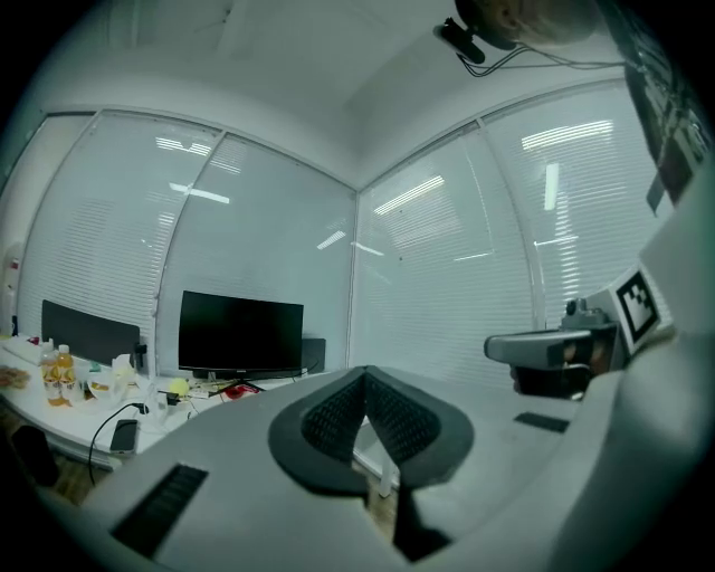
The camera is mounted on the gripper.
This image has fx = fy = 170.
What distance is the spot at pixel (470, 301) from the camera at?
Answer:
~705 mm.
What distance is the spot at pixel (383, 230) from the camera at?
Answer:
~1218 mm.
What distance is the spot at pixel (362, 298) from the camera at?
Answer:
~1280 mm.
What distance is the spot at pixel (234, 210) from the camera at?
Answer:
~862 mm.
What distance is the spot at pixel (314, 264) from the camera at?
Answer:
~1201 mm.
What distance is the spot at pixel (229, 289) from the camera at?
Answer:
~825 mm.
